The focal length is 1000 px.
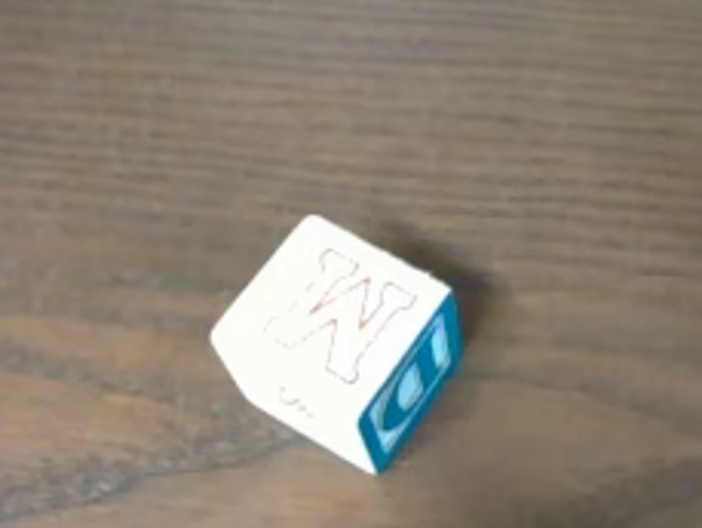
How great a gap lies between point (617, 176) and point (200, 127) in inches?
3.62

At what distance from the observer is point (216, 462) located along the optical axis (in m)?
0.191

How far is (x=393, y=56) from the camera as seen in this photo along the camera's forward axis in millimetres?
235

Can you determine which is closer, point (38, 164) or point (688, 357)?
point (688, 357)

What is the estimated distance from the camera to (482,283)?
201mm

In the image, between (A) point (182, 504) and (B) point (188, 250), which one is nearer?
(A) point (182, 504)

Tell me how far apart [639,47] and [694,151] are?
32 mm

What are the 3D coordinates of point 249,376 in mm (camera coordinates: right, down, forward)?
(-16, 19, 173)

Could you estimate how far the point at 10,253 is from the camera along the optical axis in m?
0.222

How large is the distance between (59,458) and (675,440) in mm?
115

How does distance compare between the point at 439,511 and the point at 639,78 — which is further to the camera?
the point at 639,78

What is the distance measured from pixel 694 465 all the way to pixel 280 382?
3.01 inches

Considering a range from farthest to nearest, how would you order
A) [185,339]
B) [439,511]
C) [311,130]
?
[311,130], [185,339], [439,511]

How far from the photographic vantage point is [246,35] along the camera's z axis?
9.59 inches

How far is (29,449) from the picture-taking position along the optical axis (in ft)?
0.652

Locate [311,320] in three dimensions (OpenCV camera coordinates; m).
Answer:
(-0.006, 0.010, 0.171)

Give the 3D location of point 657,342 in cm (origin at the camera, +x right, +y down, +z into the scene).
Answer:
(6.0, 1.5, 18.9)

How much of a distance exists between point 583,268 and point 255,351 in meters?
0.070

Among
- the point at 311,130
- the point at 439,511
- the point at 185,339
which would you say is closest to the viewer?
the point at 439,511

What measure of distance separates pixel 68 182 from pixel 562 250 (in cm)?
10.6

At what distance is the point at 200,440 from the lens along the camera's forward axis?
0.636 feet

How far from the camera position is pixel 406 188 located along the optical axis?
216mm

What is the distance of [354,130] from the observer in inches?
8.87
